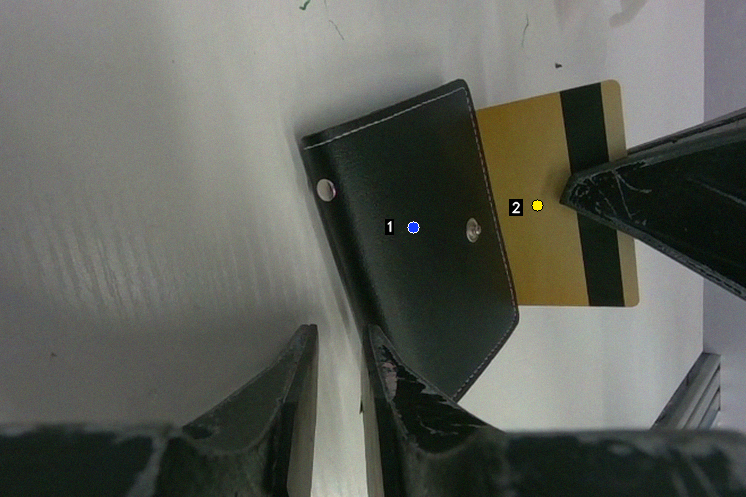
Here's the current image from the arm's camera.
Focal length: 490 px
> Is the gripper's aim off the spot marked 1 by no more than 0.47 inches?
No.
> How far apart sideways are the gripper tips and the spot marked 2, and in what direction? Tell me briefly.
Something like 3.0 inches to the right.
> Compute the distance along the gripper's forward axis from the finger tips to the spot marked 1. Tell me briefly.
1.3 inches from the fingertips.
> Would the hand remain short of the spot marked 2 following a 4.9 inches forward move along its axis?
No.
